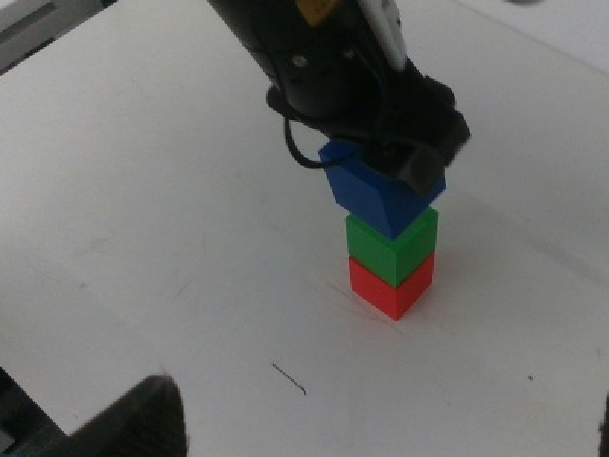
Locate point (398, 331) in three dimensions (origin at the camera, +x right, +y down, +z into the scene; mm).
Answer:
(75, 83, 550)

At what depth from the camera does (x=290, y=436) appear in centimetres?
51.1

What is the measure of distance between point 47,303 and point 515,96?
1.558 feet

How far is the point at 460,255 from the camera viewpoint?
58.4cm

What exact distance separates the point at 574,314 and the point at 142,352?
0.349 metres

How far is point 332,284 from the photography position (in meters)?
0.580

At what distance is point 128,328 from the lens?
57.6cm

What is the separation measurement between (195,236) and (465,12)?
39.3cm

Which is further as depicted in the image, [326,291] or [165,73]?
[165,73]

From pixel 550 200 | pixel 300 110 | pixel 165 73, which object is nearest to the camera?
pixel 300 110

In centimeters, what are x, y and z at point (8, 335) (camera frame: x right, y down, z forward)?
(-24.0, 8.8, 58.4)

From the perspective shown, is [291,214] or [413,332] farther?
[291,214]

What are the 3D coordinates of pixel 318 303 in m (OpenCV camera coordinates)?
(0.012, 0.062, 0.570)

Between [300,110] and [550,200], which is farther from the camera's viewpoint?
[550,200]

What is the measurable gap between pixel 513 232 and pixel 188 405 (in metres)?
0.308

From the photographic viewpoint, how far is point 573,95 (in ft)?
2.211

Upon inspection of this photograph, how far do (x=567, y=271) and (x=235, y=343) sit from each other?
0.282m

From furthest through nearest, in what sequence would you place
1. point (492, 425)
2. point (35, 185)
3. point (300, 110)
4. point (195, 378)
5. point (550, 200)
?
point (35, 185), point (550, 200), point (195, 378), point (492, 425), point (300, 110)

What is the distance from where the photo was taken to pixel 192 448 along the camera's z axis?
515mm

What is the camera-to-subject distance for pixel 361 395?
0.523 m

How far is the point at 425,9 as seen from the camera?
0.766 metres

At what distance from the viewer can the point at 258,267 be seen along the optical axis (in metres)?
0.596

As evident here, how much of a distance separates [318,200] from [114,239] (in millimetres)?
184
